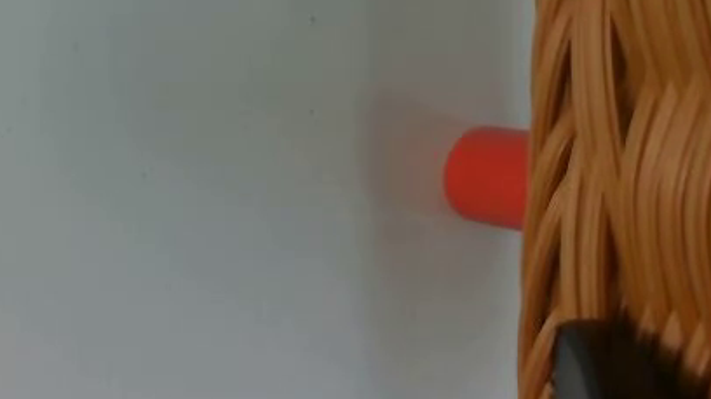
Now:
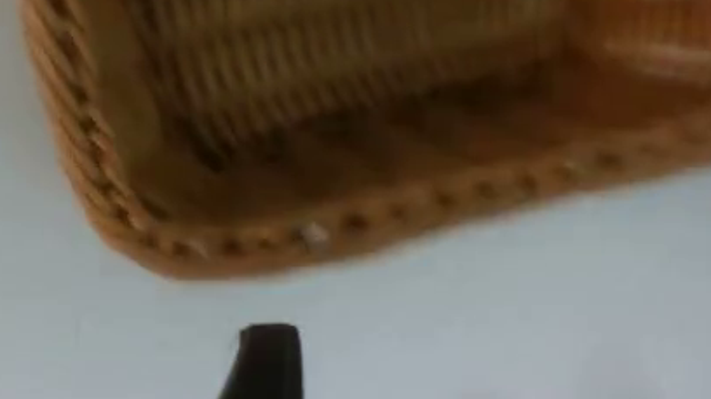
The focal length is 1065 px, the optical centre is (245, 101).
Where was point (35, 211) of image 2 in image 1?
out of view
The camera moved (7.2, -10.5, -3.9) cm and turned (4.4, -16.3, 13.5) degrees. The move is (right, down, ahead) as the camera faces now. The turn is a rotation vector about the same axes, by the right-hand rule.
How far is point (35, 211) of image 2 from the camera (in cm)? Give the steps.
Match in image 1: out of view, so can't triangulate
Depth by eye ≈ 31.5 cm
